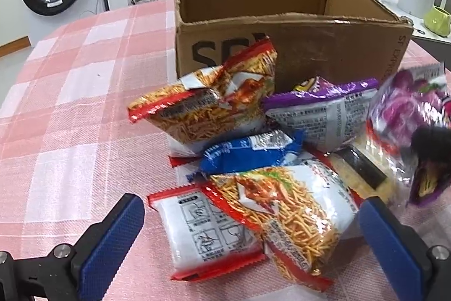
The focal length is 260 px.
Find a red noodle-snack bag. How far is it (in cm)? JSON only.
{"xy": [213, 105], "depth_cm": 15.2}
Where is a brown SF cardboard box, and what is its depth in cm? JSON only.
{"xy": [327, 29], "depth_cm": 19.7}
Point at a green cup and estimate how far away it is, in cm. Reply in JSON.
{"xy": [437, 19], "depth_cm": 75.9}
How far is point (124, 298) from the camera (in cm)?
13.3
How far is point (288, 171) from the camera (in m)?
0.16
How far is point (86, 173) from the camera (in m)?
0.20
